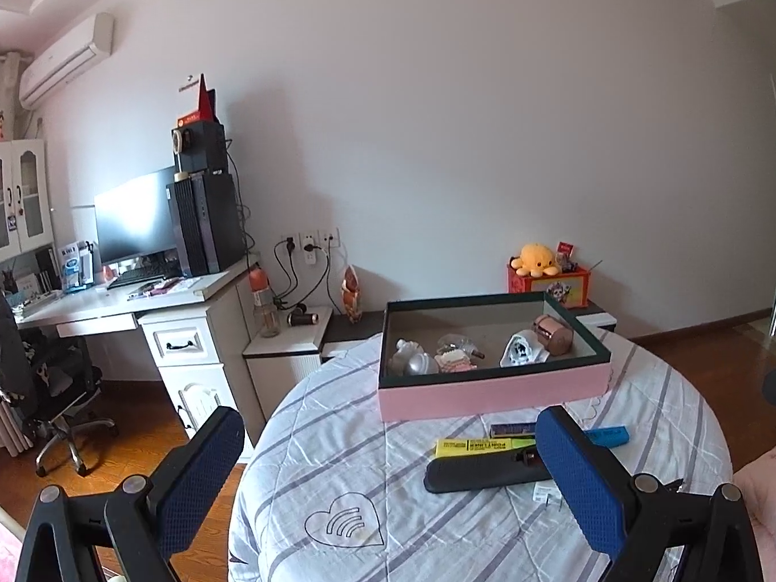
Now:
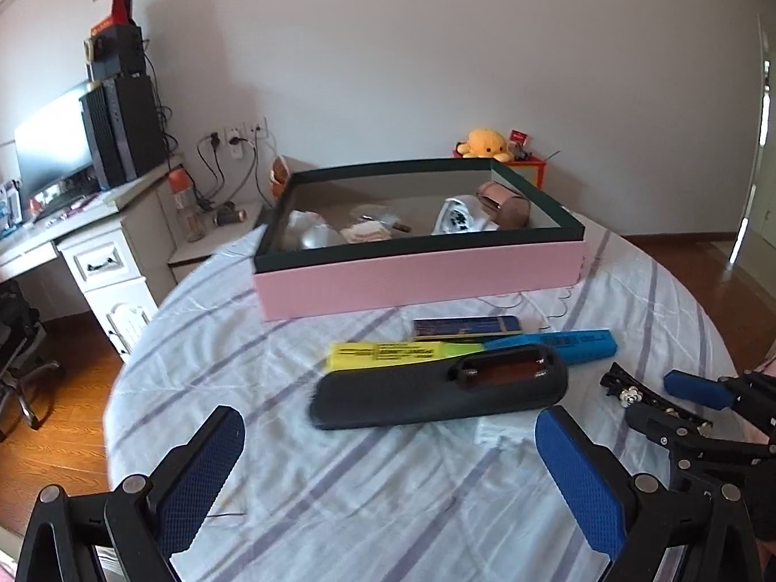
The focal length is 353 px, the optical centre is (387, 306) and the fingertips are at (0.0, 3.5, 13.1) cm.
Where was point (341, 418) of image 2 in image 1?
[446, 486]
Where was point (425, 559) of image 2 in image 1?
[502, 565]
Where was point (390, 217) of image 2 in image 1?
[469, 346]
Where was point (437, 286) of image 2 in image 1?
[506, 400]
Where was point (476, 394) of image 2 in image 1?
[533, 468]
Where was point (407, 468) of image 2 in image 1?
[490, 514]
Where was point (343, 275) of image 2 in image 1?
[441, 393]
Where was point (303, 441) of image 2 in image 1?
[421, 500]
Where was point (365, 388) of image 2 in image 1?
[461, 467]
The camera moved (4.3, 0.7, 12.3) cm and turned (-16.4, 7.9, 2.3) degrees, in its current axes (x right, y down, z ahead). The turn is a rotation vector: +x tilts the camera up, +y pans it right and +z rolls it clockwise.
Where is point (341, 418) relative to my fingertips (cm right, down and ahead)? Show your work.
In image 1: (446, 486)
Lens distortion: too large to triangulate
Depth by eye ≈ 19.2 cm
Right of the camera ≈ -2.6 cm
Down from the camera ≈ 6.4 cm
Offset = (right, down, depth) - fingertips = (-2.6, 6.4, 19.2) - (0.0, 3.5, 13.1) = (-2.6, 2.9, 6.1) cm
If I closed now, would that point be between the fingertips? no
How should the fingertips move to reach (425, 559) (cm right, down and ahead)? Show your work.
In image 1: (502, 565)
Lens distortion: too large to triangulate
Depth by eye ≈ 13.1 cm
Right of the camera ≈ 1.8 cm
Down from the camera ≈ 11.6 cm
Offset = (right, down, depth) - fingertips = (1.8, 11.6, 13.1) - (0.0, 3.5, 13.1) = (1.8, 8.1, 0.0) cm
If I closed now, would that point be between the fingertips? no
